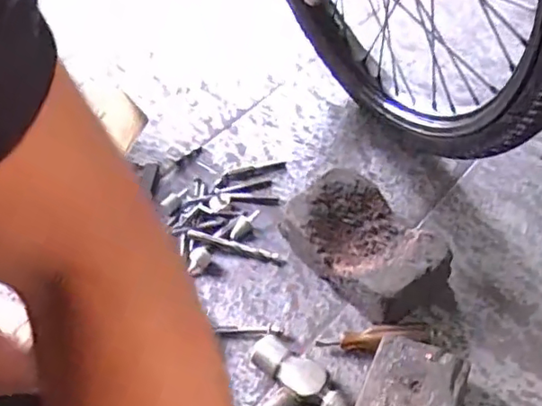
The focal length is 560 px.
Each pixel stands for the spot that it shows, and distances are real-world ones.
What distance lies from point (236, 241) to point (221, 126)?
8.30 inches

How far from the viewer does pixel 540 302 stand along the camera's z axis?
0.55 metres

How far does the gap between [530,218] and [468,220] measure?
0.246ft

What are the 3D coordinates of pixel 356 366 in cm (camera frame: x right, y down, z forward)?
(8.5, 16.2, 53.0)

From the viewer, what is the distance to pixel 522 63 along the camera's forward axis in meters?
0.49

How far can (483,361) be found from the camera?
0.51 m

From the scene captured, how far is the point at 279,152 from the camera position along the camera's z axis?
0.75 metres

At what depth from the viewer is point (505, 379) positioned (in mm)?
498

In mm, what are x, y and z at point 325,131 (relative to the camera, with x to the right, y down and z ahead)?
(76, -91, 763)

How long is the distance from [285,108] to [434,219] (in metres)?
0.27

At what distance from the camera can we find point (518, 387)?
49.2 cm

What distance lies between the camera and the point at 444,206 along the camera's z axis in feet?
2.17

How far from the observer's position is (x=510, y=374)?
0.50m

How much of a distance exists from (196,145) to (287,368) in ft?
1.22

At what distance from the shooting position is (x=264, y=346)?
52.8 cm

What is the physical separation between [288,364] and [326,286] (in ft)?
0.38

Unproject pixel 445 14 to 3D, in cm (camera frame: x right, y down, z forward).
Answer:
(29.0, -30.3, 94.7)

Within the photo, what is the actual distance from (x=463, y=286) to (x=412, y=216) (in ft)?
0.35
